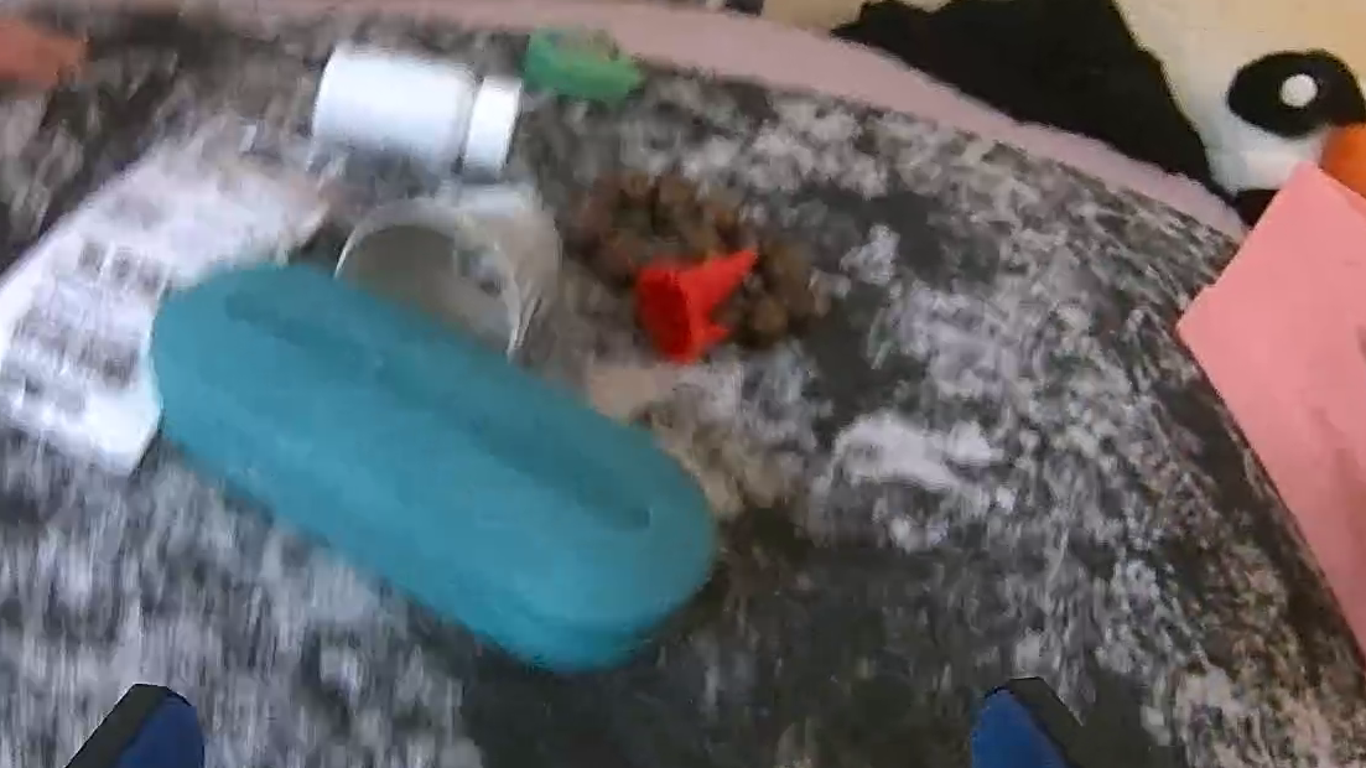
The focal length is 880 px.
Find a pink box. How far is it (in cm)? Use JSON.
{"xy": [1333, 284], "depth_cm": 29.8}
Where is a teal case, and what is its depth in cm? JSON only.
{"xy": [452, 473], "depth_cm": 19.8}
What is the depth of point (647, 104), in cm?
44.6
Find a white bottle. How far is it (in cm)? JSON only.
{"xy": [431, 110], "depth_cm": 32.7}
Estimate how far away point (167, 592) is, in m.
0.192
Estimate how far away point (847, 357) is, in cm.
32.5
